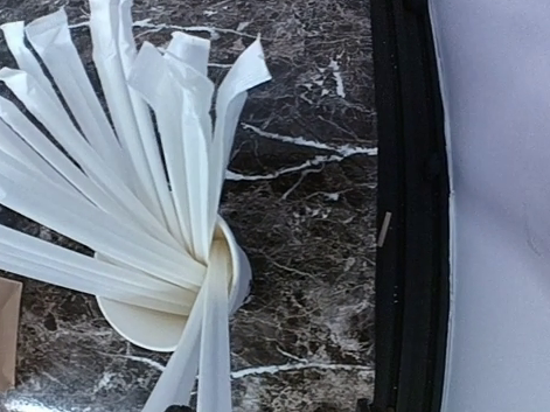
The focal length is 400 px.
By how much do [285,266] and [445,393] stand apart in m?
0.192

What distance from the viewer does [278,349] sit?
300 mm

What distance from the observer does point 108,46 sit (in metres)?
0.122

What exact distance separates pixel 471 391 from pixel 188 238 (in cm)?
24.7

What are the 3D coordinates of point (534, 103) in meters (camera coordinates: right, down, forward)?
(0.153, -0.062, 0.198)

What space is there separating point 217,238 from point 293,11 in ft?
0.872

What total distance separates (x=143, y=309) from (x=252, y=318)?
119mm

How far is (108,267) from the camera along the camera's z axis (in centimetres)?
18.4

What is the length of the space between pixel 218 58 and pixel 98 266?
0.817 feet

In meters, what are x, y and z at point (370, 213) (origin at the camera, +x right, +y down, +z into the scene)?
(0.076, 0.005, 0.314)

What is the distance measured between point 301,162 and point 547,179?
0.193 meters

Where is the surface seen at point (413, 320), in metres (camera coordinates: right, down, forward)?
(0.116, 0.094, 0.310)

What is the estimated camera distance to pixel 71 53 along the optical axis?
11.9 cm

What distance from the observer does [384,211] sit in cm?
31.8

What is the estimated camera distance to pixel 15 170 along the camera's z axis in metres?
0.120

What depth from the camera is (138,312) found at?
0.205m

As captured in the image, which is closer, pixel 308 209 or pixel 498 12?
pixel 498 12

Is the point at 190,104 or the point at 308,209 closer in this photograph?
the point at 190,104

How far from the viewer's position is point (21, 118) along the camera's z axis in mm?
123

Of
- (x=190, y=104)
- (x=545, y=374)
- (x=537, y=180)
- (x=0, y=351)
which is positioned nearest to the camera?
(x=190, y=104)

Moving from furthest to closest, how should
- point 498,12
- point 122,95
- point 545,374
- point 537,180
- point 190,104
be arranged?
point 498,12 > point 537,180 > point 545,374 > point 122,95 > point 190,104

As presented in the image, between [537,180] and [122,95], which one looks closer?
[122,95]

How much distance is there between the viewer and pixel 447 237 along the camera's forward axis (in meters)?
0.341
